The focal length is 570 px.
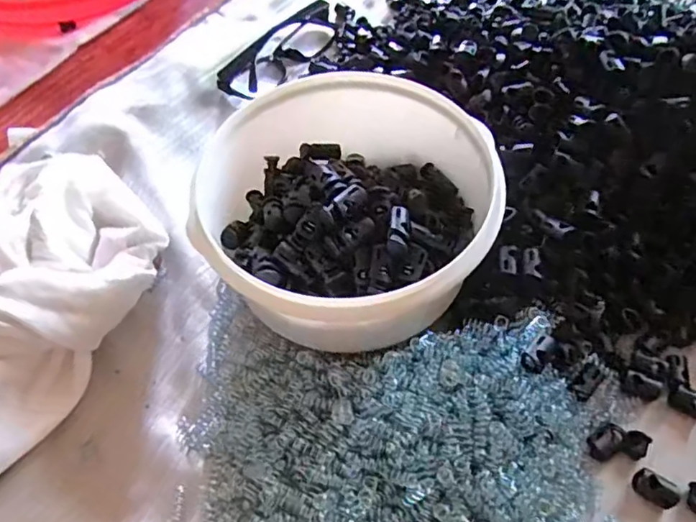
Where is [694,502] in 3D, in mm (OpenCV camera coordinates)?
(176, 123, 289)

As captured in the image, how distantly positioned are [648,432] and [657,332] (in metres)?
0.06

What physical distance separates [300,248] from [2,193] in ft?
0.69

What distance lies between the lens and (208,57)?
47.6 centimetres

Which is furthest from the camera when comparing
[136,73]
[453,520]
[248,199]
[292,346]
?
[136,73]

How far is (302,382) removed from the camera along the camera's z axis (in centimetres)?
30.6

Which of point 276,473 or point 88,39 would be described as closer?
point 276,473

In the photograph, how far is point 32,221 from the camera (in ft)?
1.01

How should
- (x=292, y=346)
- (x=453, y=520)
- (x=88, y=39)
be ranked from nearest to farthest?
(x=453, y=520), (x=292, y=346), (x=88, y=39)

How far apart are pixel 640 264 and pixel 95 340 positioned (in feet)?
1.04

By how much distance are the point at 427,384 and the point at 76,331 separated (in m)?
0.18

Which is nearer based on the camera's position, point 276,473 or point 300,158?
point 276,473

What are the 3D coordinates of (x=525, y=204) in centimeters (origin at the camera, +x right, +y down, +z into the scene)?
(10.7, -3.4, 34.4)

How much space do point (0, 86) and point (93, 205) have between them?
0.762 feet

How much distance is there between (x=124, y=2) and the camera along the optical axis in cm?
54.2

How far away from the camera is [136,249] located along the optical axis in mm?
333

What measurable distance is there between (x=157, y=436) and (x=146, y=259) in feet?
0.33

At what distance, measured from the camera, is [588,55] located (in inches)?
14.21

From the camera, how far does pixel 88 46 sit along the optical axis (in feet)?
1.69

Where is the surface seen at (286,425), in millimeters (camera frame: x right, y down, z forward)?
(-32, 85, 293)

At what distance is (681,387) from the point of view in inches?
12.46

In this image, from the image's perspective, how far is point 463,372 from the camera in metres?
0.30

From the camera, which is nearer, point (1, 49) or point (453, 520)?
point (453, 520)
